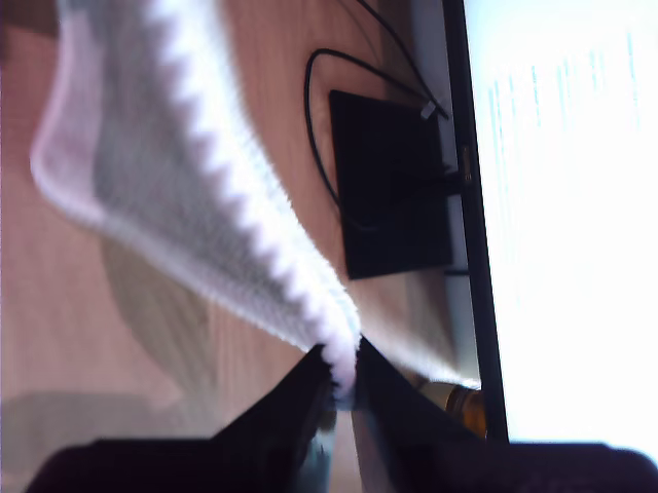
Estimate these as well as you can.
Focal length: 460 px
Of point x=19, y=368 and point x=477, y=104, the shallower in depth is point x=19, y=368.
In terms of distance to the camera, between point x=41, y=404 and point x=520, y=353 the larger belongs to point x=520, y=353.
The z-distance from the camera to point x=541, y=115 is 0.344 meters.
